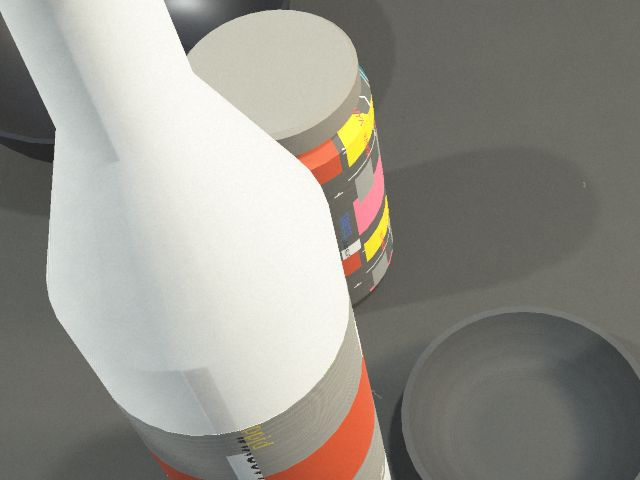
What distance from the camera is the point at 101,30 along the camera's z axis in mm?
177

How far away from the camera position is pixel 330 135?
1.195 ft

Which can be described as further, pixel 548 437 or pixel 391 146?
pixel 391 146

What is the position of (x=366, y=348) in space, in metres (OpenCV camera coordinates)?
(0.021, 0.049, 0.439)

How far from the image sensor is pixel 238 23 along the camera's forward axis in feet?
1.285

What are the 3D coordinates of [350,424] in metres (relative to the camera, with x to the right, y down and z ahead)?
(0.009, 0.057, 0.297)

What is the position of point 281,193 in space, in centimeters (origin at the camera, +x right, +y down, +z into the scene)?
(-0.9, -1.1, 23.0)

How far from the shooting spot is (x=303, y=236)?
9.24 inches

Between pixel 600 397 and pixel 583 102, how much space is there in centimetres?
17.5

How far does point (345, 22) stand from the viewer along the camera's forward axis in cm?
57.0

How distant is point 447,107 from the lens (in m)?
0.518

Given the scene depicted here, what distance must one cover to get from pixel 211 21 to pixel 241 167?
1.233ft

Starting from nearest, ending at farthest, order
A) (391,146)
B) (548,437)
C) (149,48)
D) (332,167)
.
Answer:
(149,48)
(332,167)
(548,437)
(391,146)

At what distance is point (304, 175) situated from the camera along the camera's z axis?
9.75 inches

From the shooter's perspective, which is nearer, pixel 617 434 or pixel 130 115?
pixel 130 115

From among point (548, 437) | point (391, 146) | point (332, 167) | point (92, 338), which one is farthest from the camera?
point (391, 146)

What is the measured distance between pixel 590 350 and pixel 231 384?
0.212 meters

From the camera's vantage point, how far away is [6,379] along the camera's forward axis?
1.503 feet

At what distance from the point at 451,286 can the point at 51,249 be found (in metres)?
0.251

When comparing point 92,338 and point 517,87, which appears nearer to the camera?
point 92,338

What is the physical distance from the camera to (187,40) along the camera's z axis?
1.885 feet

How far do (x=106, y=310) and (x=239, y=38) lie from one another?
7.44 inches
